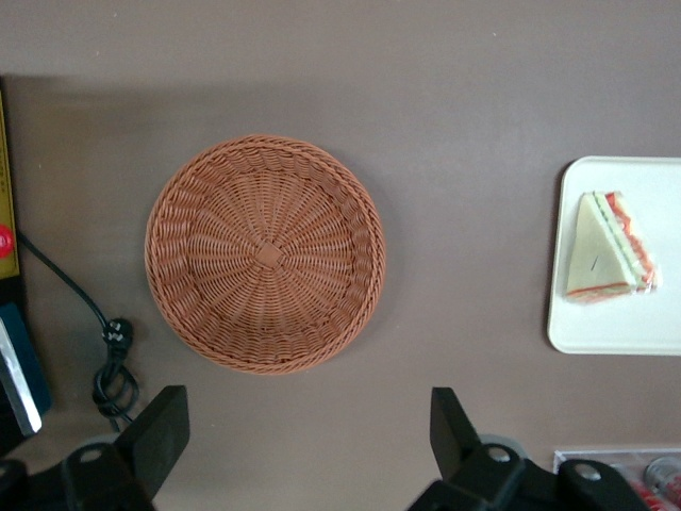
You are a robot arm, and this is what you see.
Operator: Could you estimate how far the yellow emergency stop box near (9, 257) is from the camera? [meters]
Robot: 0.515 metres
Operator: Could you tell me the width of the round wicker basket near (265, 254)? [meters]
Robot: 0.289 metres
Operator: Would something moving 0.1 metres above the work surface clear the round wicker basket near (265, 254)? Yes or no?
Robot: Yes
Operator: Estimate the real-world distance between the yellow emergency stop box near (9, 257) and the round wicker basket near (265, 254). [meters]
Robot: 0.319 metres
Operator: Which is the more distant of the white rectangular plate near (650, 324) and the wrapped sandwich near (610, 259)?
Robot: The white rectangular plate
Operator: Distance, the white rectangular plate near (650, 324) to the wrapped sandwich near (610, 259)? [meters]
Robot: 0.168 metres
